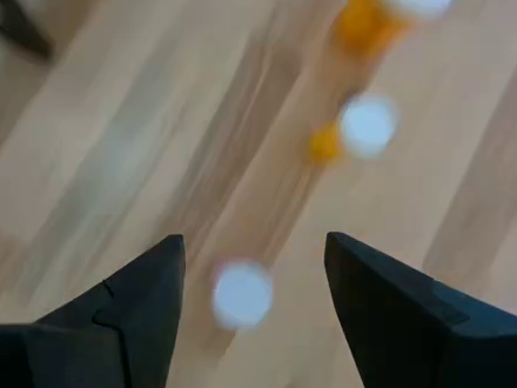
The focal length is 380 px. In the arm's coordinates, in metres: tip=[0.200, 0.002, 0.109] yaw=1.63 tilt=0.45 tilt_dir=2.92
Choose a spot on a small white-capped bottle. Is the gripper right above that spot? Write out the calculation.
Small white-capped bottle: pixel (242, 294)
Spot straight below the gripper: (209, 232)
Error right in the image: about 0.009 m
Error up in the image: about -0.026 m
Image right, in the arm's axes = (cos(yaw), sin(yaw)) = (cos(1.63), sin(1.63)) = (-0.059, 0.998)
Image up, in the arm's axes = (-sin(yaw), cos(yaw)) = (-0.998, -0.059)
Move = error right * image right + error up * image up = 0.009 * (-0.059, 0.998) + (-0.026) * (-0.998, -0.059) = (0.025, 0.011) m
Target = tip + move = (0.200, 0.002) + (0.025, 0.011) = (0.225, 0.013) m
Distance to move = sqrt(0.025^2 + 0.011^2) = 0.027 m
Lined up (within 0.02 m)? 0.027 >= 0.02, so no
